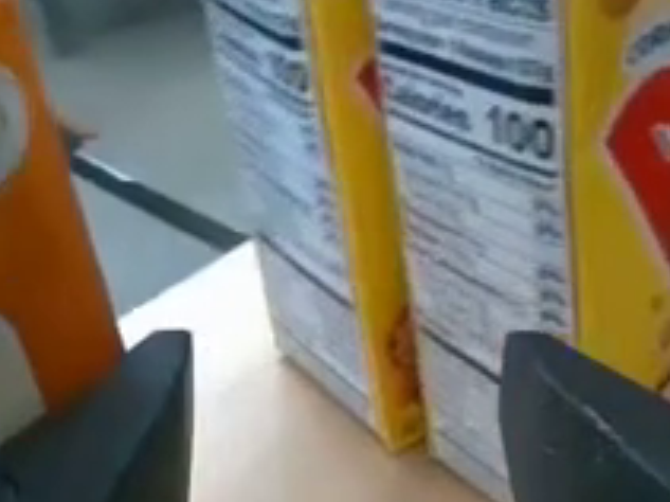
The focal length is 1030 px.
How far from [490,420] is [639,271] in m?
0.041

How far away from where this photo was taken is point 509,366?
0.344ft

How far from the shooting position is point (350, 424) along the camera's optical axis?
20.8 cm

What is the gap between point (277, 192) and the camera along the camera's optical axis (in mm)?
191

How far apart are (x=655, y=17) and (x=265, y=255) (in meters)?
0.102

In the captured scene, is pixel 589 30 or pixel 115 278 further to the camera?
pixel 115 278

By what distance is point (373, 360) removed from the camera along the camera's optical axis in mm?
188

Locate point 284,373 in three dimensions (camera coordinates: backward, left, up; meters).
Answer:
(-0.222, 0.011, -0.026)

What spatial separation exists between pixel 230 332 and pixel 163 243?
6.818 ft

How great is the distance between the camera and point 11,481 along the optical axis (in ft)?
0.234

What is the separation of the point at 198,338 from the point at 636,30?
5.43 inches

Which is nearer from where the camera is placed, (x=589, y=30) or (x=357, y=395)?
(x=589, y=30)

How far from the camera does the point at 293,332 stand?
213 mm

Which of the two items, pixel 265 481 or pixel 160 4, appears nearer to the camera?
pixel 265 481

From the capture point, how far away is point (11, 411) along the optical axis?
0.284ft

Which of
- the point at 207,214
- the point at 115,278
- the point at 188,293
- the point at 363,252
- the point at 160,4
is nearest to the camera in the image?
the point at 363,252

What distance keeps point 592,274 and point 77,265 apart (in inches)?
2.92

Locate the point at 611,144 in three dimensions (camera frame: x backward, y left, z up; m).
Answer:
(-0.131, -0.034, 0.013)

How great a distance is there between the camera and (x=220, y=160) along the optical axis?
2577 mm

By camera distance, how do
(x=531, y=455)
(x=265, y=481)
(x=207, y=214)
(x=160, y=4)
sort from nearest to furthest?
(x=531, y=455) → (x=265, y=481) → (x=207, y=214) → (x=160, y=4)

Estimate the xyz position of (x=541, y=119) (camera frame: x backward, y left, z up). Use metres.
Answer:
(-0.129, -0.025, 0.016)

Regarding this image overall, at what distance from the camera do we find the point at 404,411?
19.5 centimetres

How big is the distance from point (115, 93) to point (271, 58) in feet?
9.792
